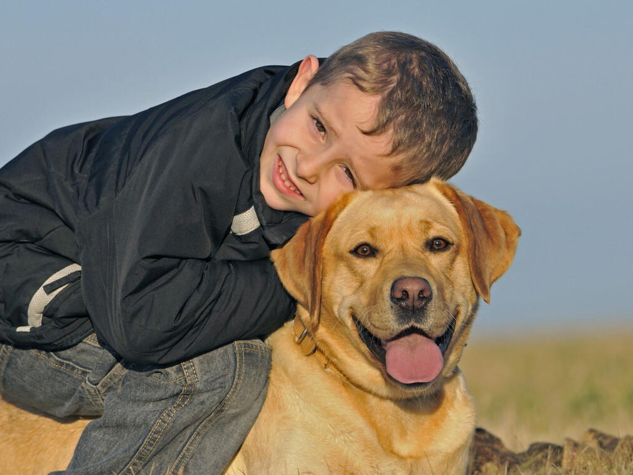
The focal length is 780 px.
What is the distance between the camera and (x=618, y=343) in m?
14.1

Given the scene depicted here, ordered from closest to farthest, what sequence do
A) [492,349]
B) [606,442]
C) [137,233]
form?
[137,233] → [606,442] → [492,349]

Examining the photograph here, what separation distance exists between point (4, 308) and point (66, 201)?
0.67m

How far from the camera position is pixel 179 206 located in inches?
145

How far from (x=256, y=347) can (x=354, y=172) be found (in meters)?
1.06

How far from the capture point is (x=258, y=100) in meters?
4.29

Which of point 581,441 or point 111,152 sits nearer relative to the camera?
point 111,152

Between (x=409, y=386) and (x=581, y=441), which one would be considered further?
(x=581, y=441)

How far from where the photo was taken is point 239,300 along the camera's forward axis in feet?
12.7

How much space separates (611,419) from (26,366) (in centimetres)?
504

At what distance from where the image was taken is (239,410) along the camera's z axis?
3.96 m

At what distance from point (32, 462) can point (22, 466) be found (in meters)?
0.06

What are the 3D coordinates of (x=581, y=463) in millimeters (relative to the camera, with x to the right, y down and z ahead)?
(1462, 1245, 4313)

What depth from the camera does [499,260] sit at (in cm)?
418

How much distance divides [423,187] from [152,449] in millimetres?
1989

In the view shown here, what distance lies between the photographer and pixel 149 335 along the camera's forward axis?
3.66 m

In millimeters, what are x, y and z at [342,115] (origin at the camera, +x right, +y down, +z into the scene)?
(132, -610, 3913)

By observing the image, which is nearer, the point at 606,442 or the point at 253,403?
the point at 253,403

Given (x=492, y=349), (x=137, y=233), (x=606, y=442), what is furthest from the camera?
(x=492, y=349)

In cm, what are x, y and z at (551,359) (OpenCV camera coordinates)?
(355, 184, 1184)

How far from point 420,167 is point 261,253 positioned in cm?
98

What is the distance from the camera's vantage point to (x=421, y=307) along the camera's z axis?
3.73 m

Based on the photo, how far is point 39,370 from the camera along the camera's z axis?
4.23 m
